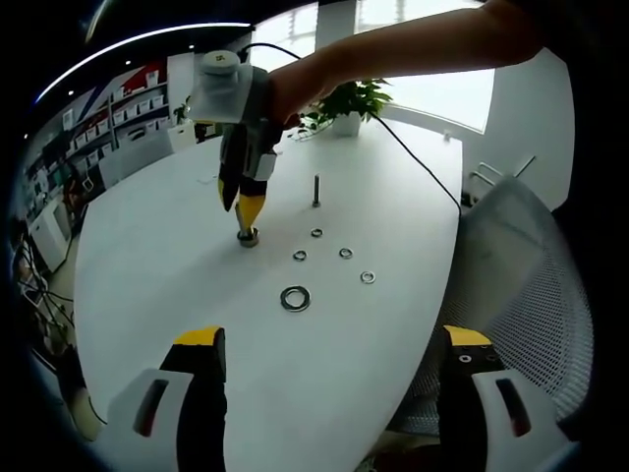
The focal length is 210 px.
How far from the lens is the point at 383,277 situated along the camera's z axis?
0.849ft

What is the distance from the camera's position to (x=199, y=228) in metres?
0.324

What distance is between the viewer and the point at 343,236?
0.321 metres

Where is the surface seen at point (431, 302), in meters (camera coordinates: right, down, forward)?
(0.133, 0.077, 0.228)

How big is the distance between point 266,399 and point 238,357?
0.052m

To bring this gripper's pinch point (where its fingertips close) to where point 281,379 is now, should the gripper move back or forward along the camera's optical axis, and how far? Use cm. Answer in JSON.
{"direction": "forward", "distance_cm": 4.3}

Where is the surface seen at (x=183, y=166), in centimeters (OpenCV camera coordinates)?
(-52.6, -27.5, 60.3)

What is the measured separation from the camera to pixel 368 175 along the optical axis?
1.704 ft

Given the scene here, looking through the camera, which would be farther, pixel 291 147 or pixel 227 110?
pixel 291 147

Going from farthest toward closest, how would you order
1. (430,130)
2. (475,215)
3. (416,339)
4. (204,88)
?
(430,130)
(475,215)
(416,339)
(204,88)

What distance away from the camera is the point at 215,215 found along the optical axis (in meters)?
0.354

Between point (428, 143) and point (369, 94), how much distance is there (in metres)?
0.498

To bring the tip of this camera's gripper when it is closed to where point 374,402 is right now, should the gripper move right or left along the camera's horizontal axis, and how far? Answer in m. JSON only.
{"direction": "right", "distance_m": 0.041}

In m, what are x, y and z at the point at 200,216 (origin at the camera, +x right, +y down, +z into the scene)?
(-0.245, -0.047, 0.352)

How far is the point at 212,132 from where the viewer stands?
2.470 metres

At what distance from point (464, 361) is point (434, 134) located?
1.863 meters

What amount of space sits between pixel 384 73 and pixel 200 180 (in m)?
0.523

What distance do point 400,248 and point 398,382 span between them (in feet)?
0.649

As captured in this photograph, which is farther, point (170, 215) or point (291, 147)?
point (291, 147)

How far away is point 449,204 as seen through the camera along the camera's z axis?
43.5cm

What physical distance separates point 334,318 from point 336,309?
0.038ft

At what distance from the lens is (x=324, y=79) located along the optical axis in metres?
0.171

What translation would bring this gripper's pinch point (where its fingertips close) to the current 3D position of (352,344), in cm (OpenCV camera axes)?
(2.3, 4.6, 7.4)

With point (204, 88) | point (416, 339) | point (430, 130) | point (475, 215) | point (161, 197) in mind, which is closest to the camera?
point (204, 88)

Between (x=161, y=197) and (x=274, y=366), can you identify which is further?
(x=161, y=197)

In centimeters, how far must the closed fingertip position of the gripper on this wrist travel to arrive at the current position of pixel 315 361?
8.3

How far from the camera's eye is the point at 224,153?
22.8cm
